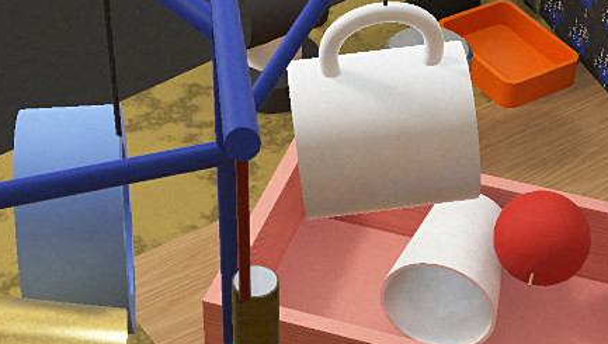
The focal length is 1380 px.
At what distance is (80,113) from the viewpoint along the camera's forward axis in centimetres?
66.6

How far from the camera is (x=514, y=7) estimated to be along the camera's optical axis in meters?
1.338

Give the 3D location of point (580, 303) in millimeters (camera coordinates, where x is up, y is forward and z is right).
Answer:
(-102, 1064, 214)

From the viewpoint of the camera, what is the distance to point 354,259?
1.101 metres

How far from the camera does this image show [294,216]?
110.8 cm

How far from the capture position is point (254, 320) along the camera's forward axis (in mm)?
414

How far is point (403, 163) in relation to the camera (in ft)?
2.243

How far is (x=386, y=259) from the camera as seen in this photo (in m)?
1.101

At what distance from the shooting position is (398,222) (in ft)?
3.659

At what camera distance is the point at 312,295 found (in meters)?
1.069
